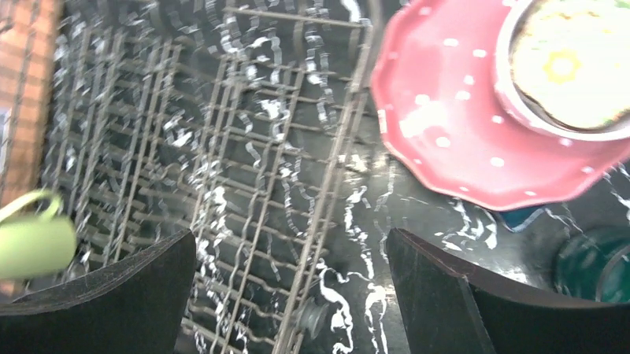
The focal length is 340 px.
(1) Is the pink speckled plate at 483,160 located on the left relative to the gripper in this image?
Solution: No.
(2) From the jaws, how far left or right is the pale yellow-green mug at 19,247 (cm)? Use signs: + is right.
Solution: -31.7
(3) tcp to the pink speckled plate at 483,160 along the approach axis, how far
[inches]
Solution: 4.3
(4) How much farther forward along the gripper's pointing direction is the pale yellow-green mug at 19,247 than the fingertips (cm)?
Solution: 12.7
